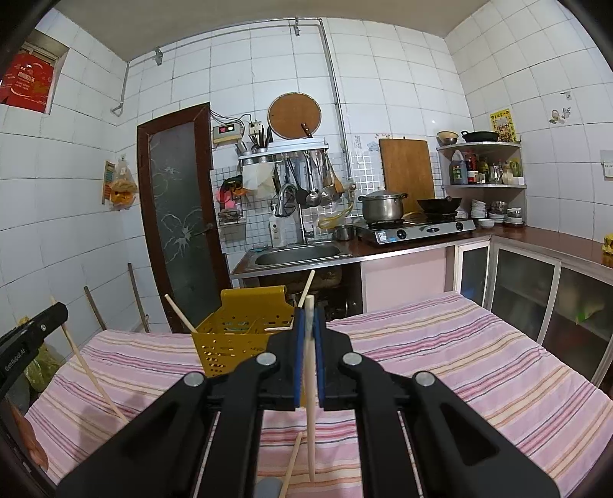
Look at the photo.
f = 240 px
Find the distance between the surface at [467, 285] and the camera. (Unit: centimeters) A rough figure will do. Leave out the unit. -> 121
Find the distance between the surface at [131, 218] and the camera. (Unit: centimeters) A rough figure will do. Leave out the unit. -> 149
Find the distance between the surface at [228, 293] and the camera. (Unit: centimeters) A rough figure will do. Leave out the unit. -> 36
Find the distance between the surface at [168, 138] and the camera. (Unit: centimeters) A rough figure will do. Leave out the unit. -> 142
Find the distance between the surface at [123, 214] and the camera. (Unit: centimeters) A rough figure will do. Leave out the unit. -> 147
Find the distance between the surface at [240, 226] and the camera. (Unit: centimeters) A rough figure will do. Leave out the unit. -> 158
